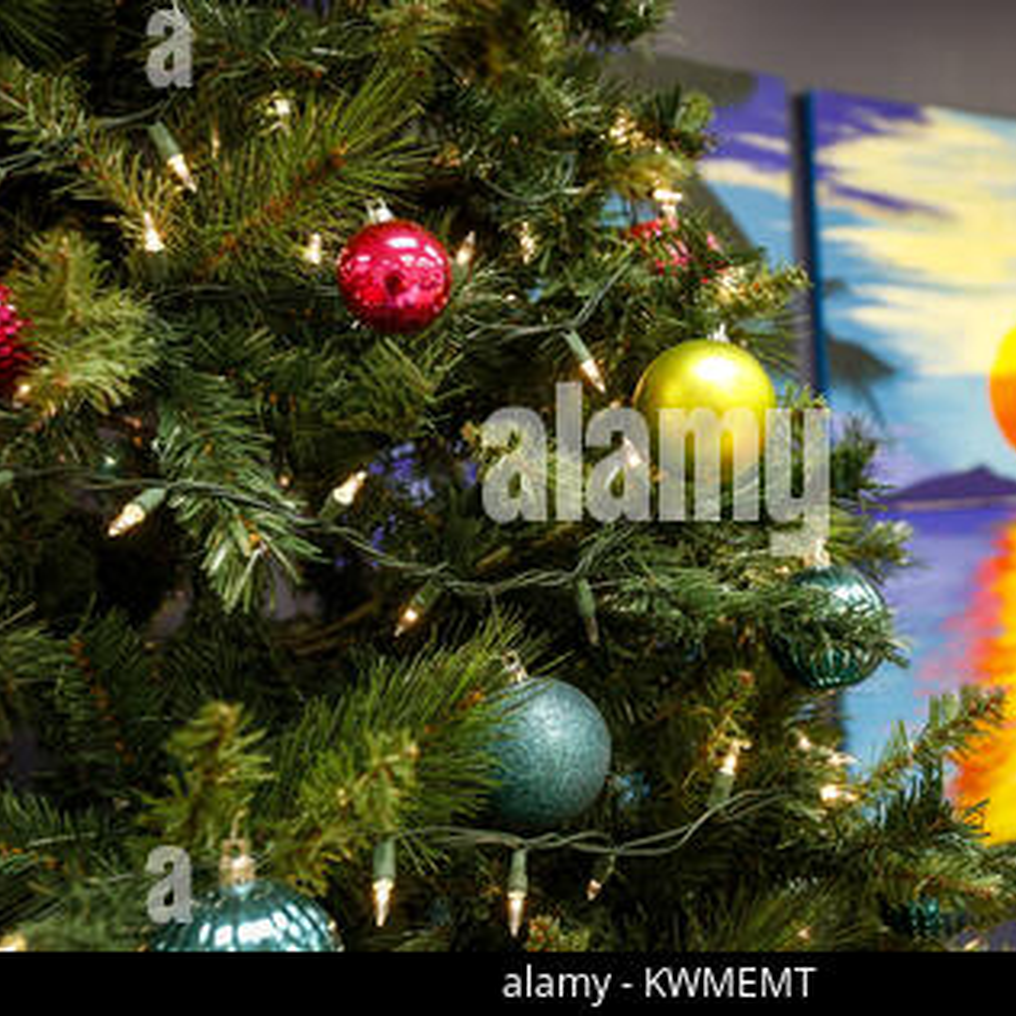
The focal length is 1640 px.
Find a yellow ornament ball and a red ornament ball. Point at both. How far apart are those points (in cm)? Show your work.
Yellow ornament ball: at (712, 393), depth ≈ 81.9 cm
Red ornament ball: at (393, 278), depth ≈ 76.5 cm
Gap across the image ≈ 15.9 cm
Depth gap = 81.9 − 76.5 = 5.4 cm
Distance = √(gap across the image² + depth gap²) = √(15.9² + 5.4²) = 16.8 cm
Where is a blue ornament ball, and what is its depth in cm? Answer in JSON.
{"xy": [252, 924], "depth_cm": 66.8}
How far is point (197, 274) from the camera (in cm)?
77.3
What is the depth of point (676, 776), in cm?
87.3
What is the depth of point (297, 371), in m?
0.78
